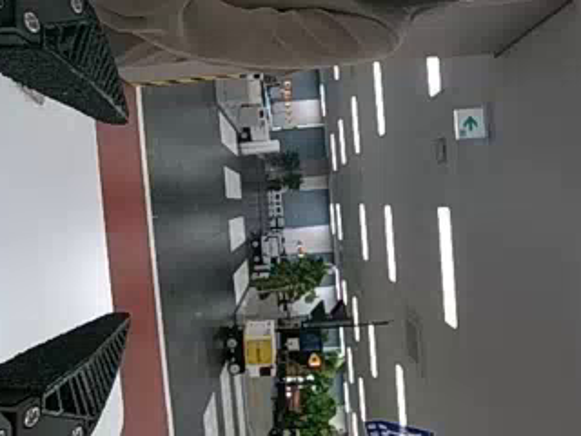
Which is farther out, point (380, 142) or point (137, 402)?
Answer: point (380, 142)
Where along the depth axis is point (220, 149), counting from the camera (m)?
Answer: 6.63
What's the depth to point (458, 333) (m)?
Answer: 4.04
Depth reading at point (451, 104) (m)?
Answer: 3.75
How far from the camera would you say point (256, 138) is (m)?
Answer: 9.40
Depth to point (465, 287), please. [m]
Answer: 3.78
